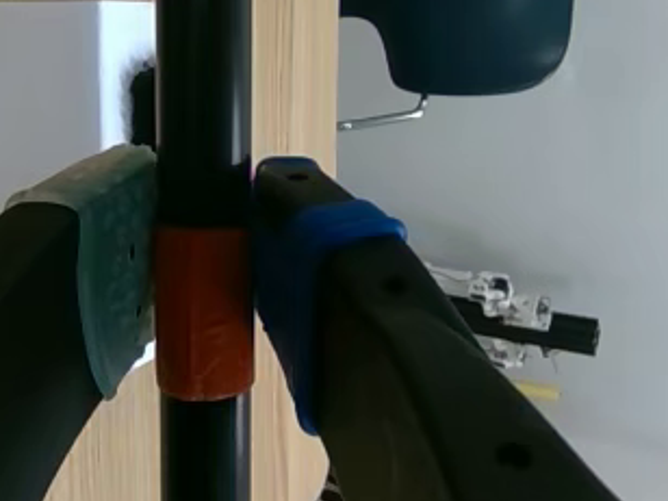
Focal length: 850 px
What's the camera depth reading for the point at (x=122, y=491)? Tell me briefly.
Estimated at 49.8 cm.
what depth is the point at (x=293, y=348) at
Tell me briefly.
About 10.6 cm from the camera.
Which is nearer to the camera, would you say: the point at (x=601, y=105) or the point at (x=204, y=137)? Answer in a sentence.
The point at (x=204, y=137) is the nearer one.
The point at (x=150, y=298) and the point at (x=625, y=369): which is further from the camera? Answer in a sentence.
It's the point at (x=625, y=369).
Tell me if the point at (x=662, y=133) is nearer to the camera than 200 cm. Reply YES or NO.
YES
